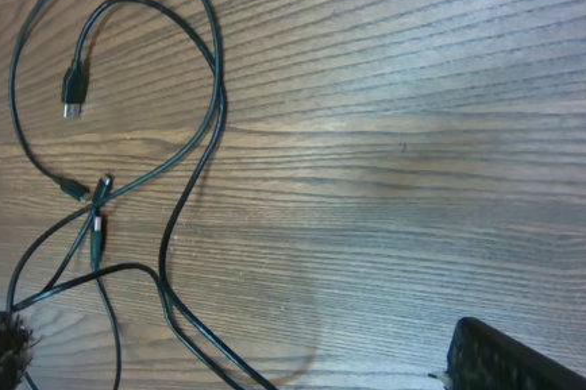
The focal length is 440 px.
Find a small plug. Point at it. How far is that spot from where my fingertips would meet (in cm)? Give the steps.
Where the fingertips would meet: at (241, 338), depth ≈ 9.5 cm
Small plug: at (74, 89), depth ≈ 35.1 cm
Ahead = object depth - fingertip depth = 35.1 - 9.5 = 25.6 cm
Right of the fingertips ≈ -13.5 cm
Down from the fingertips ≈ -10.5 cm
Total distance = √(ahead² + right² + down²) = √(25.6² + (-13.5)² + (-10.5)²) = 30.8 cm
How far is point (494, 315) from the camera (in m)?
0.257
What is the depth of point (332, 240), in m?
0.292
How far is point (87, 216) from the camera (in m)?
0.382
